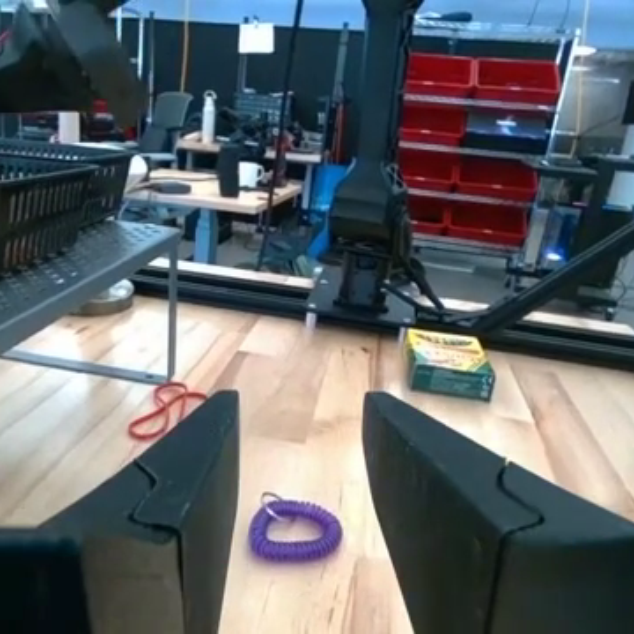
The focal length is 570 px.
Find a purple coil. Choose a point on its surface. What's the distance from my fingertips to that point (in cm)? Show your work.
Where the fingertips would meet: pixel (305, 421), depth ≈ 11.0 cm
Purple coil: pixel (312, 548), depth ≈ 32.1 cm
Ahead = object depth - fingertip depth = 32.1 - 11.0 = 21.1 cm
Right of the fingertips ≈ 2.3 cm
Down from the fingertips ≈ 10.9 cm
Straight-line distance = √(ahead² + right² + down²) = √(21.1² + 2.3² + 10.9²) = 23.9 cm
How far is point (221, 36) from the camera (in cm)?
382.1
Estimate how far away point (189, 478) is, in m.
0.071
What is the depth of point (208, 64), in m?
3.883
